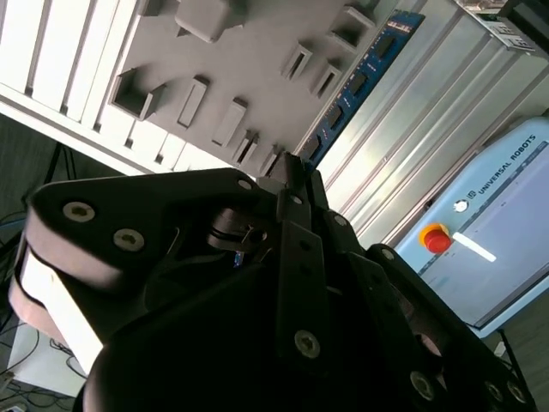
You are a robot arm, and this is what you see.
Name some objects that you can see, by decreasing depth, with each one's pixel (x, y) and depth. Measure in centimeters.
1. gray plastic block: [275, 151], 39.1 cm
2. gray plastic block: [248, 146], 38.9 cm
3. gray plastic block: [237, 109], 37.0 cm
4. gray plastic board: [262, 85], 36.6 cm
5. gray plastic block: [196, 91], 36.1 cm
6. gray plastic block: [124, 96], 36.0 cm
7. gray plastic block: [328, 78], 34.8 cm
8. gray plastic block: [298, 58], 33.6 cm
9. gray plastic block: [351, 26], 32.3 cm
10. gray plastic block: [207, 20], 21.3 cm

